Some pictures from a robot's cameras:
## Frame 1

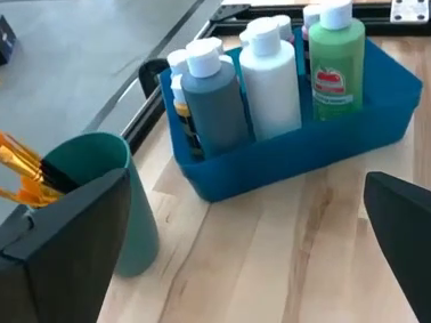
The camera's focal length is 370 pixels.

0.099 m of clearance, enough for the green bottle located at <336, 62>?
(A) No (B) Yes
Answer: B
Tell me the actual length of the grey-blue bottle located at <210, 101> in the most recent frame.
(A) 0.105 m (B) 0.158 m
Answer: A
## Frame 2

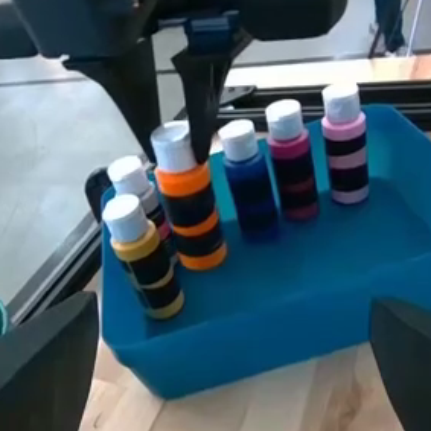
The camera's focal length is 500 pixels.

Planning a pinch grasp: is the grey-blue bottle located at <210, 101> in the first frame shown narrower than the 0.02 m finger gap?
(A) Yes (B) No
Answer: B
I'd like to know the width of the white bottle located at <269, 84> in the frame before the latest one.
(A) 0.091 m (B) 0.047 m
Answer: B
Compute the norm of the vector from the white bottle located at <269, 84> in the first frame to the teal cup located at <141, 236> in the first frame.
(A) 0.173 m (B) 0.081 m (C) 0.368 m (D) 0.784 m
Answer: A
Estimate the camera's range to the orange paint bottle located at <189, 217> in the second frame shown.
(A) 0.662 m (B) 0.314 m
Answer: B
